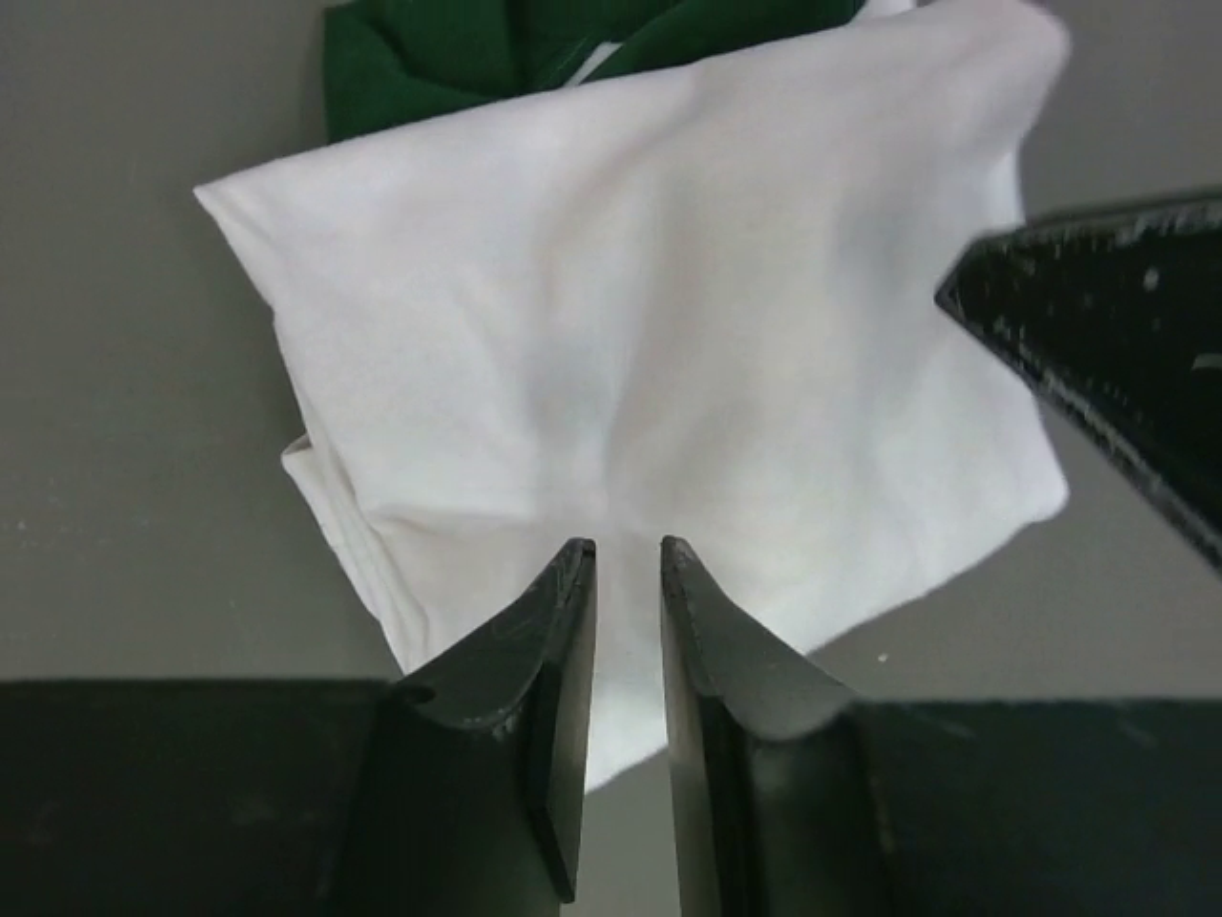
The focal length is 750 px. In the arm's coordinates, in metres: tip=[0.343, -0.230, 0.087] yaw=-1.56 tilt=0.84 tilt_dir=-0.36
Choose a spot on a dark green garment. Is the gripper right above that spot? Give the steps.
Dark green garment: at (405, 62)
Spot straight below the gripper: (538, 503)
Gap right in the image ≈ -0.034 m
Gap up in the image ≈ 0.109 m
Image right, in the arm's axes = (cos(yaw), sin(yaw)) = (cos(-1.56), sin(-1.56)) = (0.011, -1.000)
Image up, in the arm's axes = (-sin(yaw), cos(yaw)) = (1.000, 0.011)
Move = gap right × image right + gap up × image up = -0.034 × (0.011, -1.000) + 0.109 × (1.000, 0.011) = (0.109, 0.035) m
New position = tip + move = (0.343, -0.230) + (0.109, 0.035) = (0.452, -0.195) m
Length of the move = √(0.109² + 0.035²) = 0.114 m
Lined up (within 0.02 m)? 0.114 ≥ 0.02, so no
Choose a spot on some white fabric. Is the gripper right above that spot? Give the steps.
White fabric: at (625, 239)
Spot straight below the gripper: (538, 503)
Gap right in the image ≈ 0.008 m
Gap up in the image ≈ 0.065 m
Image right, in the arm's axes = (cos(yaw), sin(yaw)) = (cos(-1.56), sin(-1.56)) = (0.011, -1.000)
Image up, in the arm's axes = (-sin(yaw), cos(yaw)) = (1.000, 0.011)
Move = gap right × image right + gap up × image up = 0.008 × (0.011, -1.000) + 0.065 × (1.000, 0.011) = (0.065, -0.007) m
New position = tip + move = (0.343, -0.230) + (0.065, -0.007) = (0.408, -0.237) m
Length of the move = √(0.065² + (-0.007)²) = 0.065 m
Lined up (within 0.02 m)? 0.065 ≥ 0.02, so no
